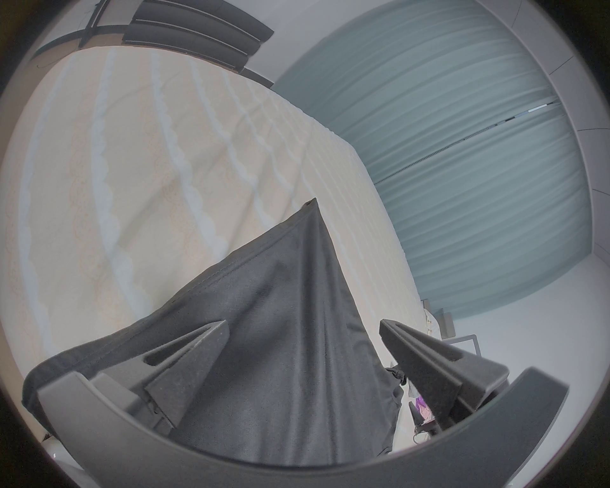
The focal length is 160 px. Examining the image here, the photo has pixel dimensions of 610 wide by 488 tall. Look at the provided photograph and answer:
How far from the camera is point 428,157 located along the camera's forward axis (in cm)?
105.6

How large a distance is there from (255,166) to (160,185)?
12.9 cm

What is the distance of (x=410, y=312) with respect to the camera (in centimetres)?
68.1

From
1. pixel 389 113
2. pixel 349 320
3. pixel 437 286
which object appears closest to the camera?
pixel 349 320

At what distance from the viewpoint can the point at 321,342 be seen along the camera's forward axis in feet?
0.582

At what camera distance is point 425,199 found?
1189 mm

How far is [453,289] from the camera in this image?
4.191ft

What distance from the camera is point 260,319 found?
0.459ft

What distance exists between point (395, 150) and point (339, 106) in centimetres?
68.0

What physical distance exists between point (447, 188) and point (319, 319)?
1.560 m

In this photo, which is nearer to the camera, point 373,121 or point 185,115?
point 185,115

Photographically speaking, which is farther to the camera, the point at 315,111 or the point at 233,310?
the point at 315,111

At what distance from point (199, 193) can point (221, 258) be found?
0.067 metres

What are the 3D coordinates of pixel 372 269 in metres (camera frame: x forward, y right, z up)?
(0.419, 0.181, -0.068)

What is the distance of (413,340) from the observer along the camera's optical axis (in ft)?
0.199

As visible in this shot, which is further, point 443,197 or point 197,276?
point 443,197

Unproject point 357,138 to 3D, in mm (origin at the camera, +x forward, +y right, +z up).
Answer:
(1306, 482, 955)

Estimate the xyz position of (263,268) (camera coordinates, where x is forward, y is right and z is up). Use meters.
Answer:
(0.162, -0.041, -0.025)

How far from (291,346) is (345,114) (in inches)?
69.79

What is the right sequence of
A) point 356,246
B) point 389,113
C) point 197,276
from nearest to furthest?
point 197,276
point 356,246
point 389,113

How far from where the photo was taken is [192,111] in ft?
0.492

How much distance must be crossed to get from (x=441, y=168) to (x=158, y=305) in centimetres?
168.4

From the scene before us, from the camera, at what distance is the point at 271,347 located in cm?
13.5
